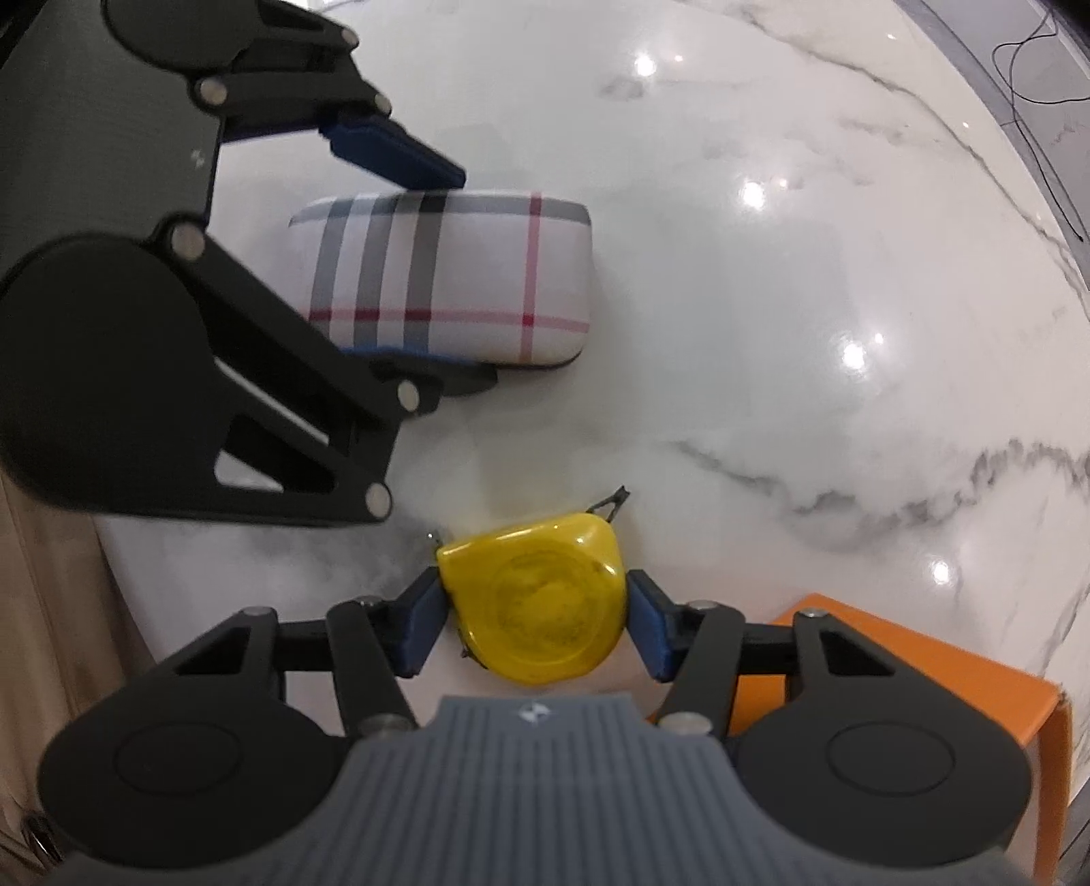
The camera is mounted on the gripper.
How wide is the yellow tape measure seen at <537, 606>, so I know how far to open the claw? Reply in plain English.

Side to side, the width of the yellow tape measure seen at <537, 606> is about 1.8 inches.

